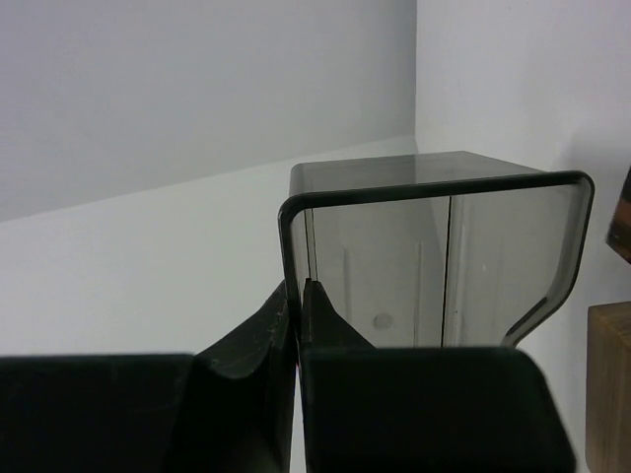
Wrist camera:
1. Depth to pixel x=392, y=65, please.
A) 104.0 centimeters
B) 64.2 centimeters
B
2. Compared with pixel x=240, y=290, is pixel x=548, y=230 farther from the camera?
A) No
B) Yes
A
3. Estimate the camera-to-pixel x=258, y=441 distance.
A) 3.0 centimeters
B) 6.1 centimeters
B
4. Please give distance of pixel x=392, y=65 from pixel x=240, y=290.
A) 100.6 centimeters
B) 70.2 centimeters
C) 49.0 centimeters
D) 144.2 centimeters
C
